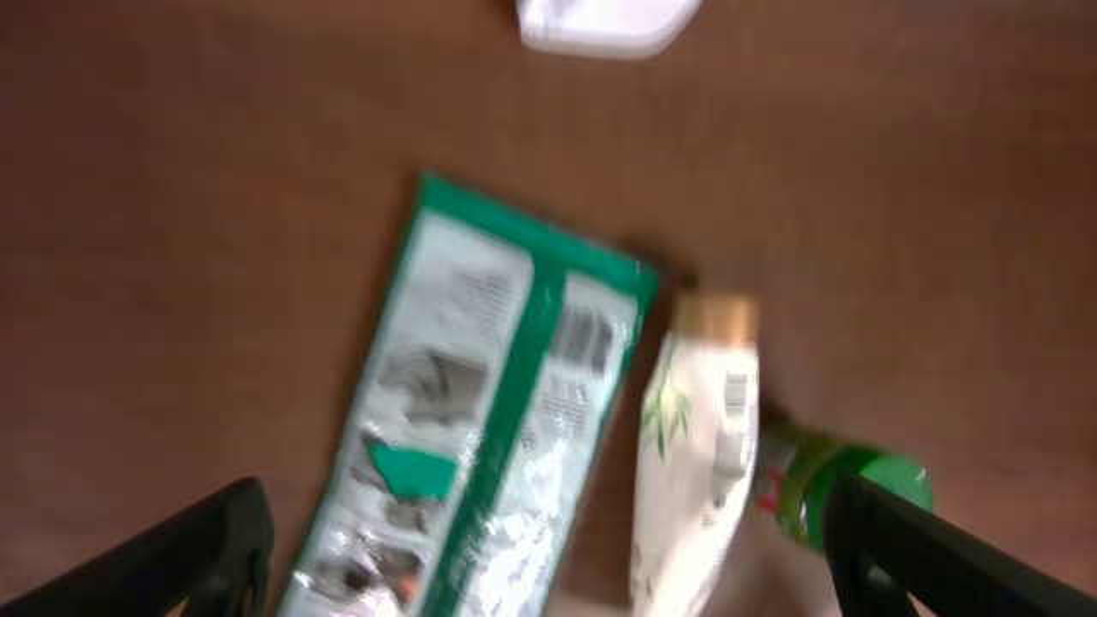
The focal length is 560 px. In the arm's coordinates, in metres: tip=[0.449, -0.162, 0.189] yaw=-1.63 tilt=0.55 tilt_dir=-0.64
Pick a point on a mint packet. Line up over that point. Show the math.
Mint packet: at (516, 302)
Spot straight below the gripper: (424, 376)
Gap right in the image ≈ 0.046 m
Gap up in the image ≈ 0.037 m
Image right, in the arm's axes = (cos(yaw), sin(yaw)) = (cos(-1.63), sin(-1.63)) = (-0.059, -0.998)
Image up, in the arm's axes = (-sin(yaw), cos(yaw)) = (0.998, -0.059)
Move = gap right * image right + gap up * image up = 0.046 * (-0.059, -0.998) + 0.037 * (0.998, -0.059) = (0.034, -0.048) m
Goal = tip + move = (0.449, -0.162) + (0.034, -0.048) = (0.483, -0.210) m
Length of the move = sqrt(0.034^2 + (-0.048)^2) = 0.059 m
Lined up before the move (within 0.02 m)? 0.059 >= 0.02, so no
